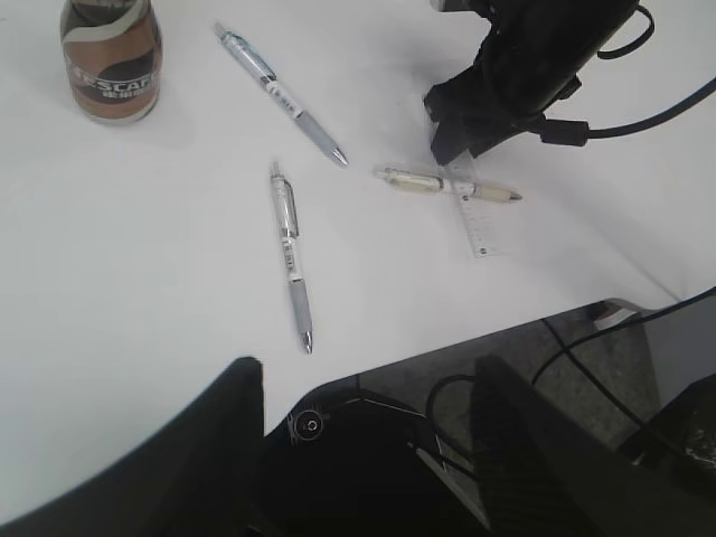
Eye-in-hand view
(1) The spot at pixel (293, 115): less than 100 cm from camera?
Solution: yep
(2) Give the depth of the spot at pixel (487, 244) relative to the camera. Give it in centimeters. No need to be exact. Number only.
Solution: 49
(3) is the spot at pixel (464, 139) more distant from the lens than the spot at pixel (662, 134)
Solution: nope
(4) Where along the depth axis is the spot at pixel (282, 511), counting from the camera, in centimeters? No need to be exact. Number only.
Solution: 78
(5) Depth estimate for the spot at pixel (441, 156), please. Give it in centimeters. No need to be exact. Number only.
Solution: 48
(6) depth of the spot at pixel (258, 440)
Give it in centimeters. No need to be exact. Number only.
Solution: 11
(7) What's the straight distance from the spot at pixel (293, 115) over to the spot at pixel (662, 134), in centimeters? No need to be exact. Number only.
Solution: 42
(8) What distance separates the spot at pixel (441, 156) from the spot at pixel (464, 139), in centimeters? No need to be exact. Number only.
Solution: 4
